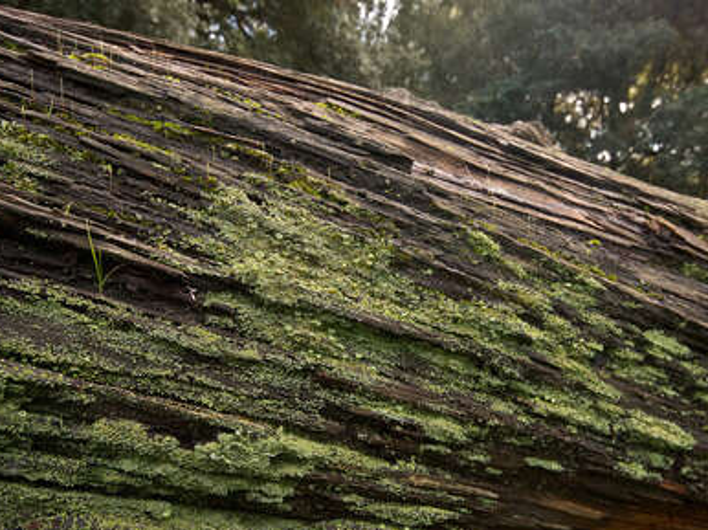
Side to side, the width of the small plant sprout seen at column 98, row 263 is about 0.02 metres.
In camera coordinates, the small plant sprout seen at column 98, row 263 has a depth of 0.44 metres.
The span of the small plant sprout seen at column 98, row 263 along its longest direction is 0.06 metres.
